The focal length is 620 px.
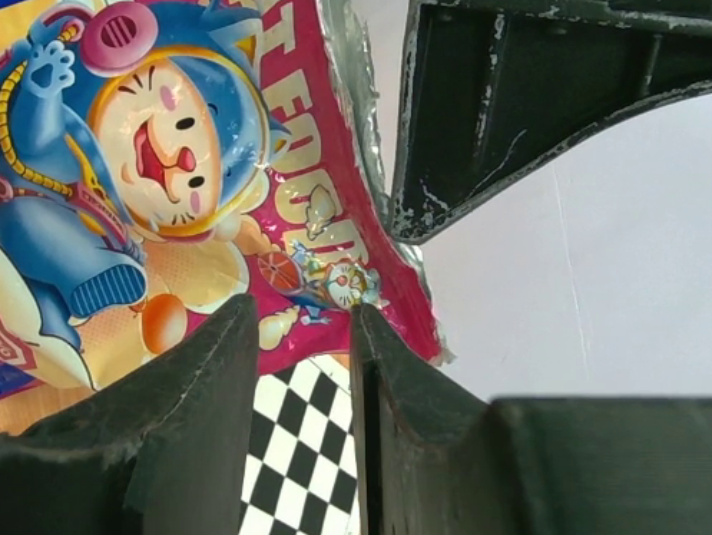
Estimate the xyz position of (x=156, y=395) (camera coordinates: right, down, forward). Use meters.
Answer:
(-0.028, 0.018, 0.087)

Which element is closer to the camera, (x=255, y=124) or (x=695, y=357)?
(x=255, y=124)

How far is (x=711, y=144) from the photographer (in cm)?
53.1

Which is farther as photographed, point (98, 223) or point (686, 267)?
point (686, 267)

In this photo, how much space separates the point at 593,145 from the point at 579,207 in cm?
5.9

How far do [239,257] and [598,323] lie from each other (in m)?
0.449

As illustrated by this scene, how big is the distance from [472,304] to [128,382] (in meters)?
0.592

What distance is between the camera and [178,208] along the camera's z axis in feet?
0.800

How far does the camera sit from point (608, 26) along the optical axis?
6.23 inches

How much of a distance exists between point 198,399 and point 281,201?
15.6 cm

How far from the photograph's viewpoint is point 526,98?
174 mm

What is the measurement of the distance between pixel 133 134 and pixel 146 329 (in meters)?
0.086

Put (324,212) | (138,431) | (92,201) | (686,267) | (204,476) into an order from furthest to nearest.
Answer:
(686,267), (92,201), (324,212), (204,476), (138,431)

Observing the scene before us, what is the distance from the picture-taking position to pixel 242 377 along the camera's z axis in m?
0.131

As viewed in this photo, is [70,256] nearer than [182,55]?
No

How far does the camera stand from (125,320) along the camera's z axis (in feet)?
0.901

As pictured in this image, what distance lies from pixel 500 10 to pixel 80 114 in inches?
7.20

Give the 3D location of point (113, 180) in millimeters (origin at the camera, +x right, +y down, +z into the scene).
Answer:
(-101, -36, 248)

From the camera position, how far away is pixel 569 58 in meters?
0.165

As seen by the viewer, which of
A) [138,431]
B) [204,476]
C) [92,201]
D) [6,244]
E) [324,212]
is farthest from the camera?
[6,244]

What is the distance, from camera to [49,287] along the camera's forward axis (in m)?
0.278

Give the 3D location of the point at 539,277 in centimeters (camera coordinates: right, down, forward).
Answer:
(18.1, 0.9, 62.1)

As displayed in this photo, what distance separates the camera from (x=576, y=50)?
0.164 metres
